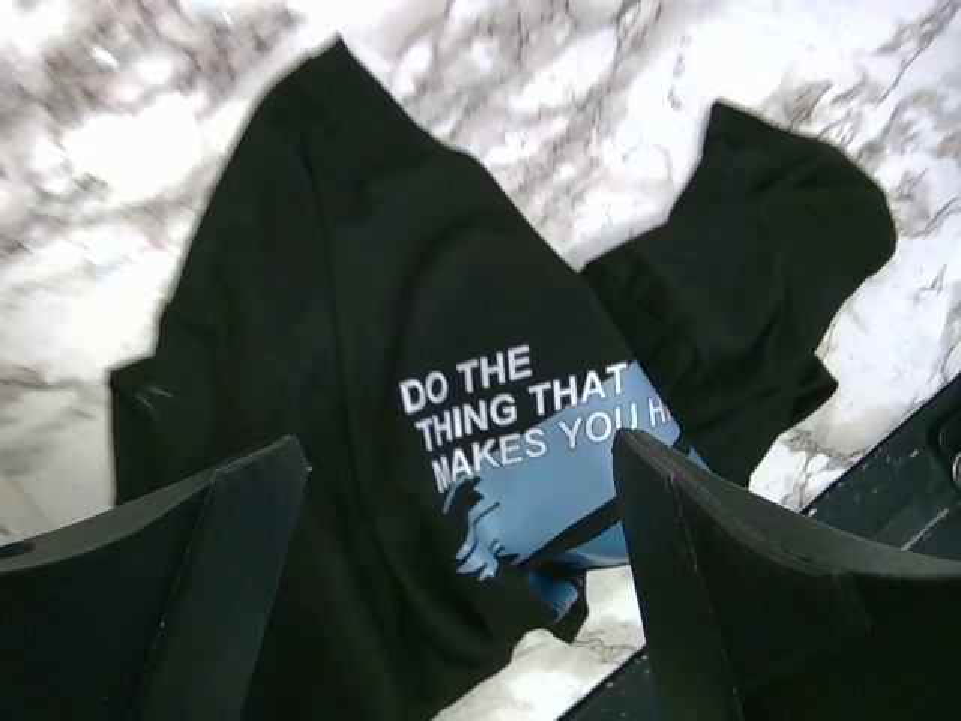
Q: What's the remaining forward stroke to the cloth located at (368,307)?
A. 9.7 cm B. 18.4 cm C. 2.7 cm D. 5.1 cm
A: A
Q: gripper to the cloth located at (368,307): go left or go right?
A. left B. right
A: A
